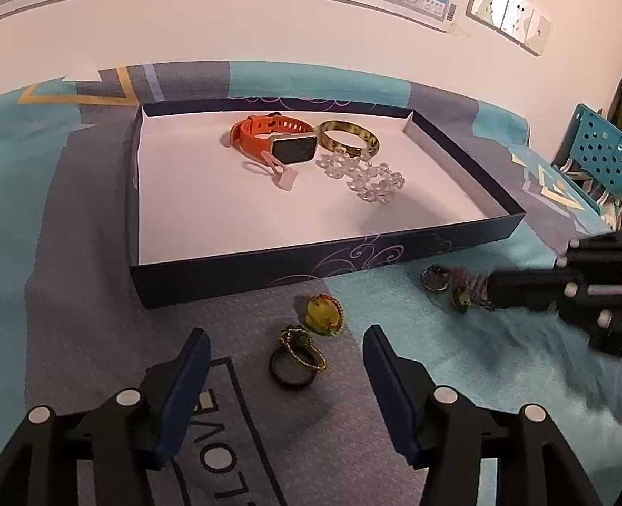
[request] Estimate how far from the lens the surface at 552,255 is.
a) 265mm
b) 158mm
c) 444mm
[reply] a
[request] The surface at 458,389 is how far from the camera?
a) 106mm
b) 151mm
c) 51mm
d) 74mm
[reply] b
[request] the depth at the surface at 497,38?
a) 692mm
b) 396mm
c) 130mm
d) 226mm
[reply] b
[request] When you look at this photo, can you tell me which of the two, the surface at 367,270 or the surface at 112,358, is positioned farther away from the camera that took it?
a) the surface at 367,270
b) the surface at 112,358
[reply] a
[request] camera to the surface at 391,236 distance pls
a) 175mm
b) 85mm
c) 362mm
[reply] a
[request] Give the depth of the surface at 32,340 relative to the camera.
a) 204mm
b) 111mm
[reply] b
